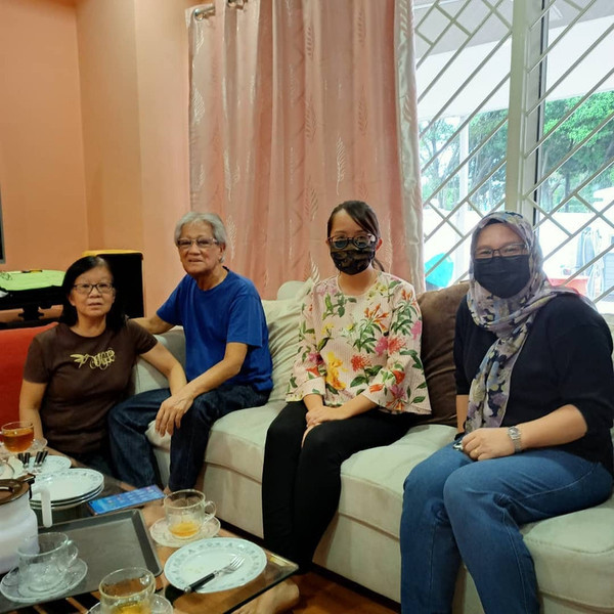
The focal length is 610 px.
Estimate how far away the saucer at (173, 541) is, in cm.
127.1
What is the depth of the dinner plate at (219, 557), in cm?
115.8
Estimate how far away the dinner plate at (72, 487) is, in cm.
146.5
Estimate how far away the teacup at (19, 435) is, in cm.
147.2
